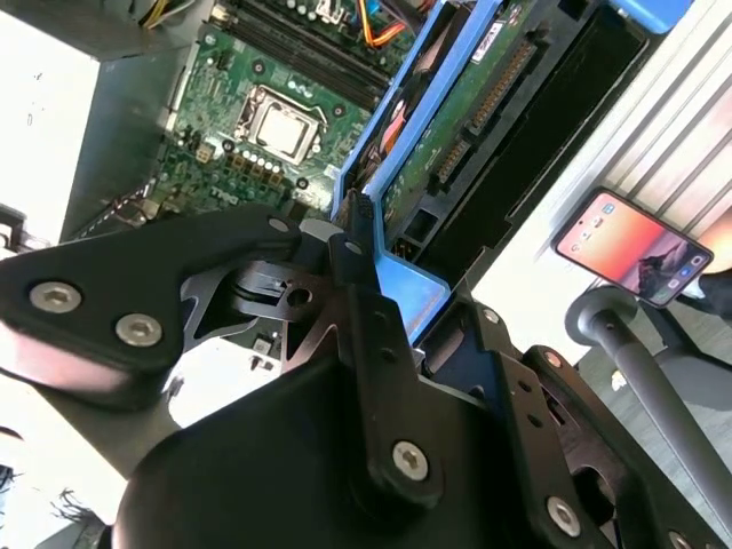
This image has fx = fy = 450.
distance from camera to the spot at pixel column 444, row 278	14.2 centimetres.
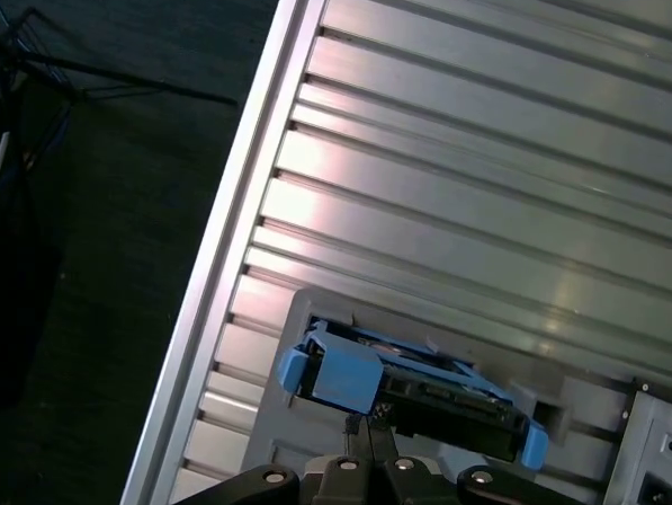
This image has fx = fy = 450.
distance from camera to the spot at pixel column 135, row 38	121.6 centimetres.
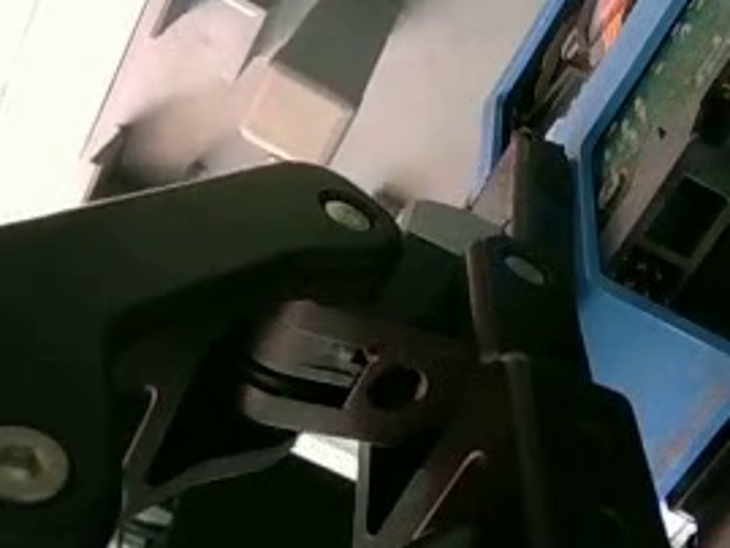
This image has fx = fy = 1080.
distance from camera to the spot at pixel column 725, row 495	12.6 centimetres.
